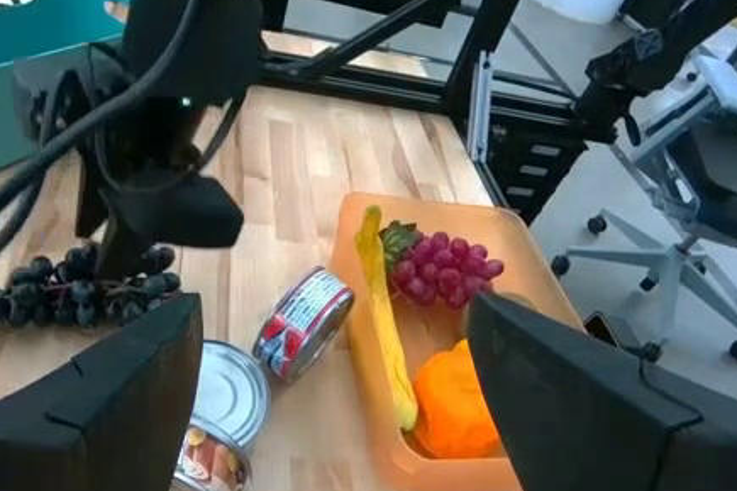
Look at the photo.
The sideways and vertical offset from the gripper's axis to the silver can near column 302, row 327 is 0 cm left and 14 cm down.
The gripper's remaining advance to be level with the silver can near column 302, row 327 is 23 cm.
